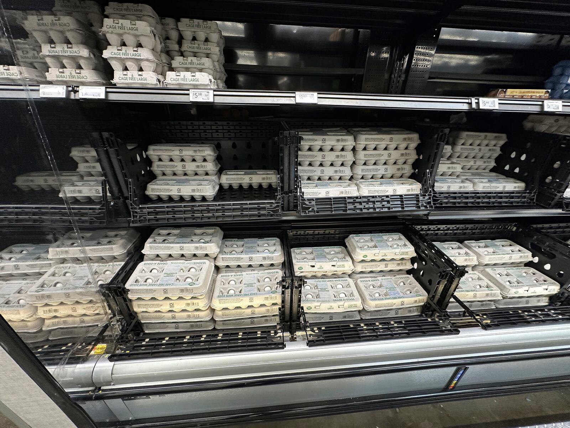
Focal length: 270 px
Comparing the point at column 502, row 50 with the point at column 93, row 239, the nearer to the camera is the point at column 93, row 239.
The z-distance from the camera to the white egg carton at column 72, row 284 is 86.6 cm.
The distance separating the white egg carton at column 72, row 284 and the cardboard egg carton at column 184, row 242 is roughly 35.5 cm.
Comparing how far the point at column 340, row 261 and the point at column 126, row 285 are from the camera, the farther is the point at column 340, row 261.
